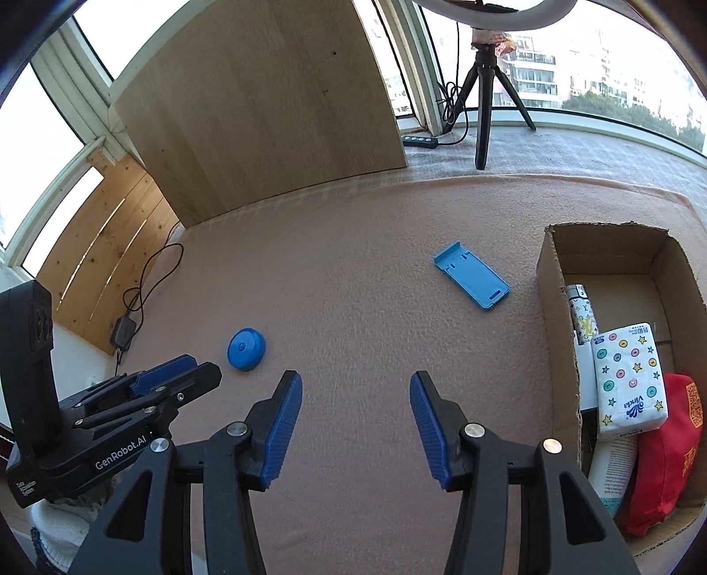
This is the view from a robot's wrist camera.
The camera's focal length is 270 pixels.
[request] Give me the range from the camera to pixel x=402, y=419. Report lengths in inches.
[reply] 8.1 inches
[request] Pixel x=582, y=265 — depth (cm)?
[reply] 18.8 centimetres
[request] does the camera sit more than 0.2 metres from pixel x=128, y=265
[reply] yes
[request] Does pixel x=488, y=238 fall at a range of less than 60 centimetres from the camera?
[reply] yes
